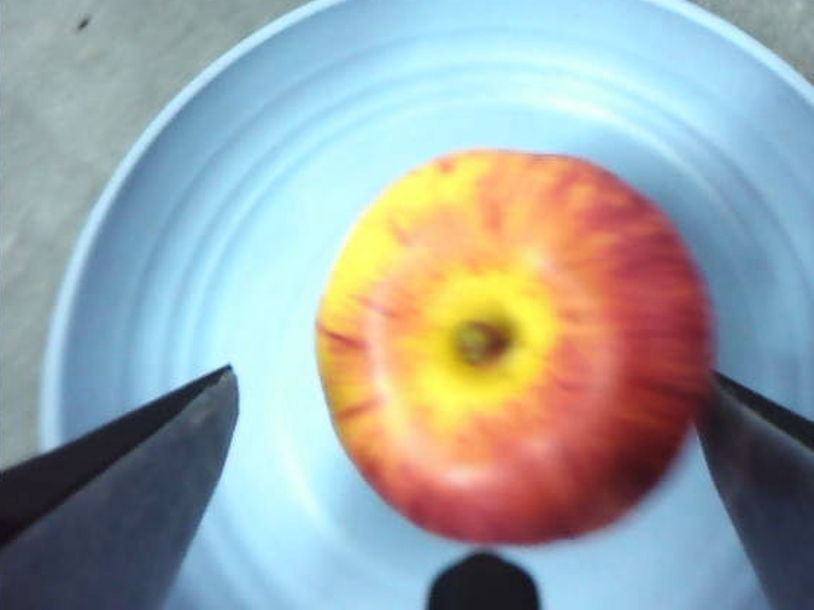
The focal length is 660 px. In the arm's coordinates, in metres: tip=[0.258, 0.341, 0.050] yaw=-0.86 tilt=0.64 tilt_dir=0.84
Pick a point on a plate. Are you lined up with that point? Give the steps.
Plate: at (217, 228)
Where the gripper would land if it went straight down: (473, 384)
Gap right in the image ≈ -0.076 m
Gap up in the image ≈ 0.046 m
Image right, in the arm's axes = (cos(yaw), sin(yaw)) = (cos(-0.86), sin(-0.86)) = (0.652, -0.758)
Image up, in the arm's axes = (-sin(yaw), cos(yaw)) = (0.758, 0.652)
Move = gap right · image right + gap up · image up = -0.076 · (0.652, -0.758) + 0.046 · (0.758, 0.652) = (-0.015, 0.088) m
Target = tip + move = (0.258, 0.341) + (-0.015, 0.088) = (0.243, 0.429) m
Distance to move = √((-0.015)² + 0.088²) = 0.089 m
Lined up (within 0.02 m)? 0.089 ≥ 0.02, so no
